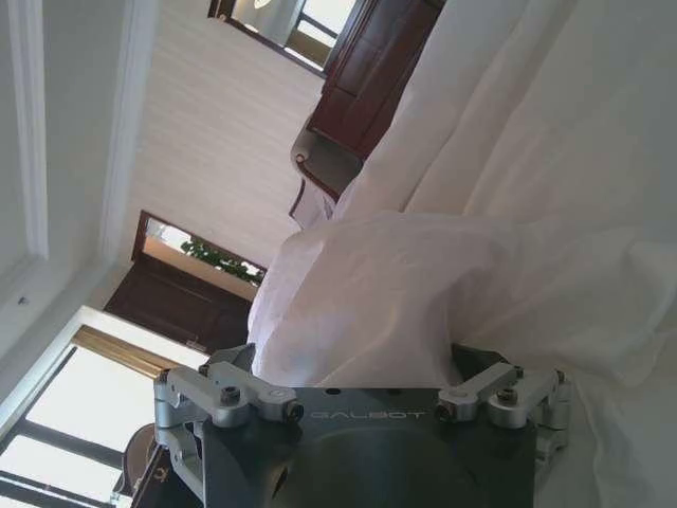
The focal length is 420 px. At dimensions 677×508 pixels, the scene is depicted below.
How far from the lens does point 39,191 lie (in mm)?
3073

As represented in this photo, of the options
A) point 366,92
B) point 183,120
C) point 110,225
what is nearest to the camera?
point 366,92

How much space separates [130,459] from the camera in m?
3.87

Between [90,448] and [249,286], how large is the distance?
8.008 ft

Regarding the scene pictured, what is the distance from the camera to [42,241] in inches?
136.66

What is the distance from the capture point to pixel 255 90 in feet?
10.75

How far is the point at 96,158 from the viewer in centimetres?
365.8

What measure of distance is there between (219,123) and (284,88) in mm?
679

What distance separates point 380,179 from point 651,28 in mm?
225

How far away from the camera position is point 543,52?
0.30 m

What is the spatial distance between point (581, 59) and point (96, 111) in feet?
12.45

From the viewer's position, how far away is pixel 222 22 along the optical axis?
2.98 m

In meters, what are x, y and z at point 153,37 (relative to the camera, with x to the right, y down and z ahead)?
(-1.364, -1.671, 3.121)

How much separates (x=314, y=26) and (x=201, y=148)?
151.0 centimetres

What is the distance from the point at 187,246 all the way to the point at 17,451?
264.4 centimetres

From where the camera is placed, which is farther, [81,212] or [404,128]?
[81,212]

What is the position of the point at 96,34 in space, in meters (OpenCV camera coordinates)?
(-1.613, -1.521, 2.797)

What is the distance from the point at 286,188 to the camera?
386.4 centimetres

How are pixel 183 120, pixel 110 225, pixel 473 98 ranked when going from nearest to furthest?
pixel 473 98, pixel 183 120, pixel 110 225

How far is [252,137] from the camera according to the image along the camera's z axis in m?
3.56

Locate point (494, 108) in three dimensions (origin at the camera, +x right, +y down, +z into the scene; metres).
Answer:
(0.124, -0.115, 0.317)

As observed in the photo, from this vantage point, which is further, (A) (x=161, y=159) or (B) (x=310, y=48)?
(A) (x=161, y=159)

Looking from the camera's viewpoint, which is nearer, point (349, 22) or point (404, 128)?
point (404, 128)
